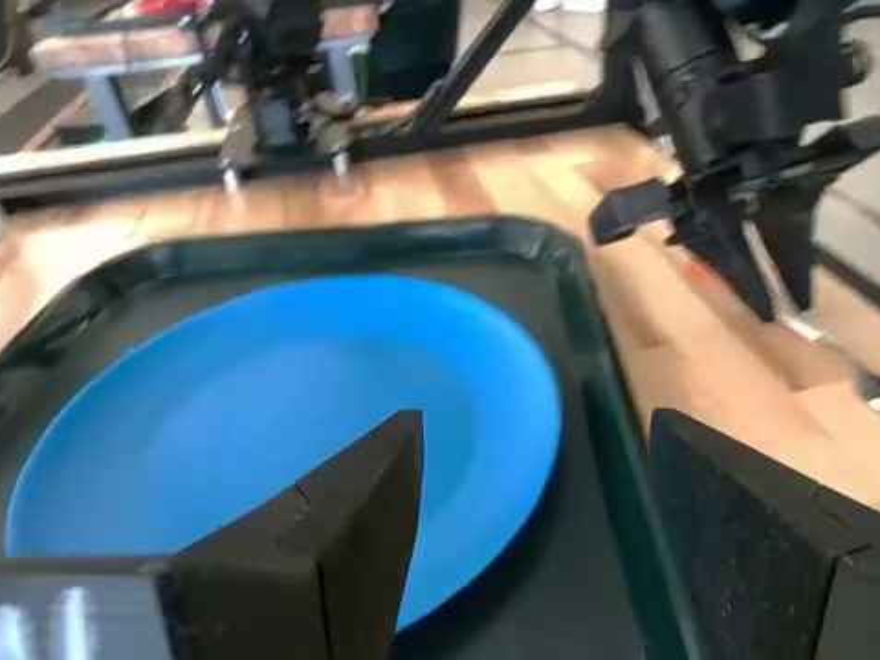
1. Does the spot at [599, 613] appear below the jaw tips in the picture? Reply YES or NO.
YES
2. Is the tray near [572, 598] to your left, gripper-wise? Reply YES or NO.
NO
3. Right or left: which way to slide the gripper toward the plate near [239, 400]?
left
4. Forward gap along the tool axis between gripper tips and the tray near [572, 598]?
8.2 cm
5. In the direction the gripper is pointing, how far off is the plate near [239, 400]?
19.6 cm
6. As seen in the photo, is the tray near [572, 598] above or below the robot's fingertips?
below
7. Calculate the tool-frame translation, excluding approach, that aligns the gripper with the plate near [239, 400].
left 14.8 cm / down 8.9 cm
